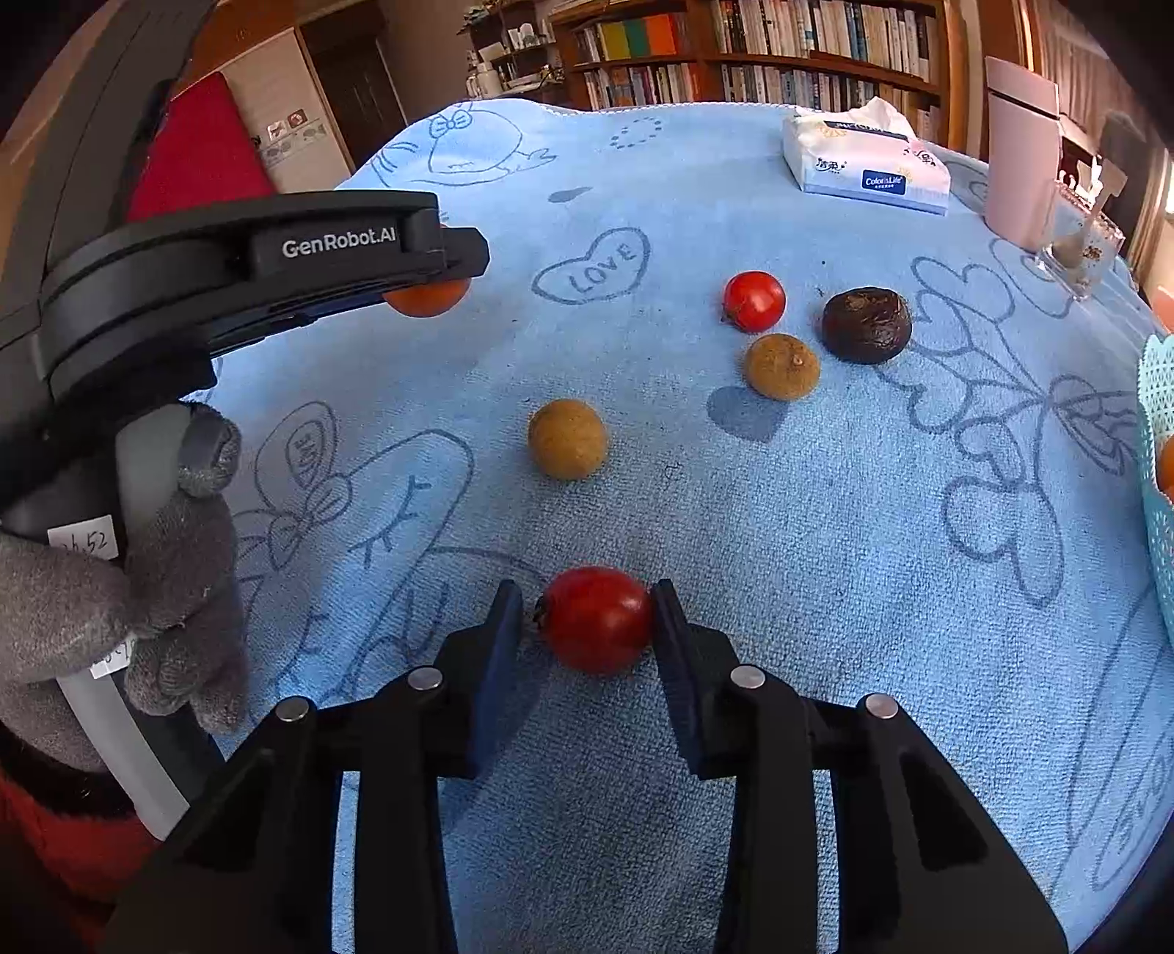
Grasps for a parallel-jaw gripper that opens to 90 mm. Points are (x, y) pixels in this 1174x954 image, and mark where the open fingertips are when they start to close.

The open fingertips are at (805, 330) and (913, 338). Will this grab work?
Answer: Yes

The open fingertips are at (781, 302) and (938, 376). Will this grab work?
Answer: No

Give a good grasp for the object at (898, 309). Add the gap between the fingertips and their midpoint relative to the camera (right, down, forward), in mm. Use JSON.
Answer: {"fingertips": [[798, 313], [927, 363]], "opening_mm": 61, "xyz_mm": [117, -60, 154]}

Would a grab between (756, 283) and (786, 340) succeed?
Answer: Yes

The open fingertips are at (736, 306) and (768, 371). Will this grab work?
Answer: No

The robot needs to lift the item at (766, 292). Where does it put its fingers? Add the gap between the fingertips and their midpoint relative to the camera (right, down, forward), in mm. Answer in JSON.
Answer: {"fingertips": [[719, 283], [795, 342]], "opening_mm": 52, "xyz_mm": [76, -75, 177]}

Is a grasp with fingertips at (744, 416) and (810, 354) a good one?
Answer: Yes

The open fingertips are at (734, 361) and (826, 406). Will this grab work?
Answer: Yes

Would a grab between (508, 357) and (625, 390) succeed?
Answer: No

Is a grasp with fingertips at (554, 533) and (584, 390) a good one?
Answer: Yes

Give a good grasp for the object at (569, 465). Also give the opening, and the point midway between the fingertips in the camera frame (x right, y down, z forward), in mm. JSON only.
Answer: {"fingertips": [[507, 476], [638, 431]], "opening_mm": 48, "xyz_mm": [-3, -10, 154]}

